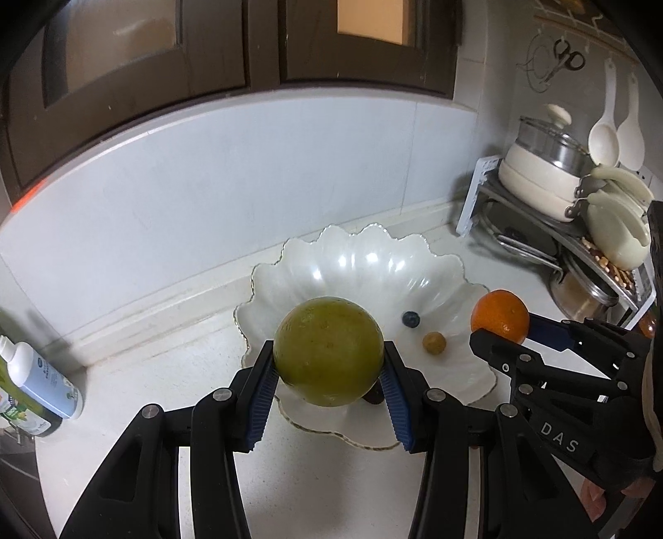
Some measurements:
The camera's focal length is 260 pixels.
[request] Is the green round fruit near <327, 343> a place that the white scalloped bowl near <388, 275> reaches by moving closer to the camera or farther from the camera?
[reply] closer
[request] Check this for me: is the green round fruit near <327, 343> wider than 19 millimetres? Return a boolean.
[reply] true
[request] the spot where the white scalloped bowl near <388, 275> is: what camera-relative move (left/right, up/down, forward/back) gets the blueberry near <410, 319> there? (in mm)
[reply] 18 millimetres left / 54 millimetres up / 52 millimetres forward
